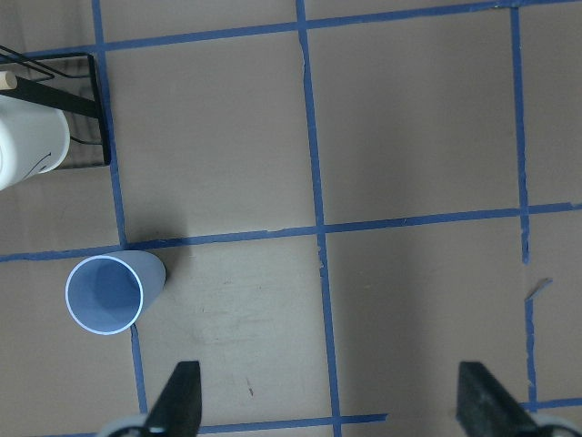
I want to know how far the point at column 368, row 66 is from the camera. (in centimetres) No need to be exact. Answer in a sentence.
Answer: In this image, the depth of the point at column 368, row 66 is roughly 49cm.
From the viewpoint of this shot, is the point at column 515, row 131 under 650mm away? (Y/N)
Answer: Y
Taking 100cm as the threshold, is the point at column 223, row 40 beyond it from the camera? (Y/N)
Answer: N
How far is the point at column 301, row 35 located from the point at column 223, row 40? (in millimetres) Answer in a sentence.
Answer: A straight line from the point at column 301, row 35 to the point at column 223, row 40 would be 92mm long.
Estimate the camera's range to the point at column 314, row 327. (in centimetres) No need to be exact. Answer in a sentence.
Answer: The z-distance from the camera to the point at column 314, row 327 is 51cm.
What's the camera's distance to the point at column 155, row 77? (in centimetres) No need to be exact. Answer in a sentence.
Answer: The estimated depth of the point at column 155, row 77 from the camera is 50cm.
